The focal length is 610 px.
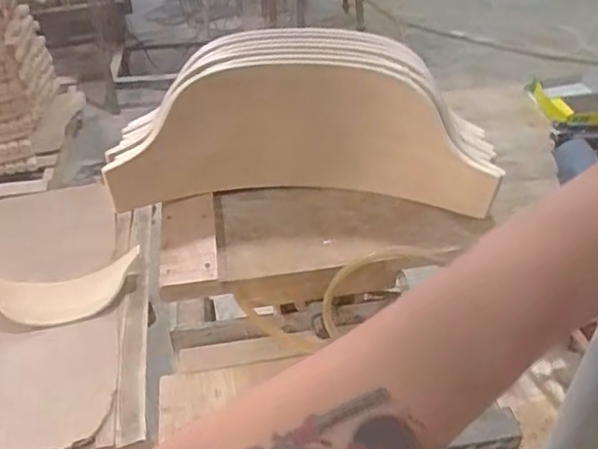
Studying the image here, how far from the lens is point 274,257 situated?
753 mm

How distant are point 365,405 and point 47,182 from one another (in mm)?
2487

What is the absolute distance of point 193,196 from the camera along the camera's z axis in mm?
838

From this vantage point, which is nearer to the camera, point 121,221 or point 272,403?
point 272,403

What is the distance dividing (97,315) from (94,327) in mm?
59

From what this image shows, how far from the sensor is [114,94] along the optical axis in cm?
276.5

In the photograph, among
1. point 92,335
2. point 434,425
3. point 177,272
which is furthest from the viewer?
point 92,335

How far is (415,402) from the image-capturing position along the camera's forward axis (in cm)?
21.2

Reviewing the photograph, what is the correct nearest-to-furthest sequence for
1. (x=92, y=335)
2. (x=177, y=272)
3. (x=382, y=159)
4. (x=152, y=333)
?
(x=177, y=272), (x=382, y=159), (x=92, y=335), (x=152, y=333)

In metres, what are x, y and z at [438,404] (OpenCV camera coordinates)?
(0.049, 0.063, 0.211)

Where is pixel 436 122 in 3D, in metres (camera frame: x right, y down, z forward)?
(0.192, -0.143, 0.848)

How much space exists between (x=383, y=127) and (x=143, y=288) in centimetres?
125.7

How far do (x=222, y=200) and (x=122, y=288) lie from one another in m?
1.140

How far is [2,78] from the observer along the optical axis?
231.7 centimetres

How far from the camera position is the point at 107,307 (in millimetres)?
1836

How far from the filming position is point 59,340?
1.748m

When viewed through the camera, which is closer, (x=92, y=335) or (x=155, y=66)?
(x=92, y=335)

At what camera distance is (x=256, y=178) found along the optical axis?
87.0 cm

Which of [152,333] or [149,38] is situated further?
[149,38]

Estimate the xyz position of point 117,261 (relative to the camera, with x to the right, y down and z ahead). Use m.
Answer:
(-0.574, 0.117, 1.918)

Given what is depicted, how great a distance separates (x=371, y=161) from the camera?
0.881 metres

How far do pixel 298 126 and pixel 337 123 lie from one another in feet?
0.183

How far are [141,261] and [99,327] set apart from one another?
258mm
